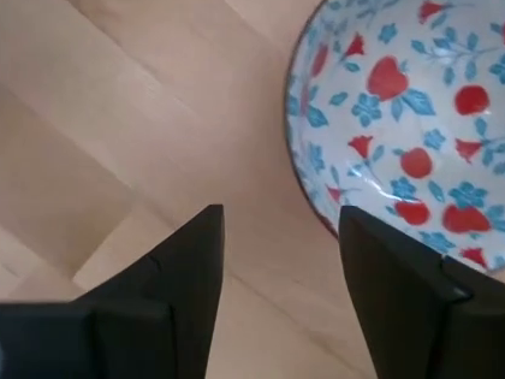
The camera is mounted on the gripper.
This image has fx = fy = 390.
The three-part move needed to put the fingertips on the floral bowl at pixel (x=439, y=122) is 8.0 centimetres right, 0.9 centimetres up and 8.3 centimetres forward.
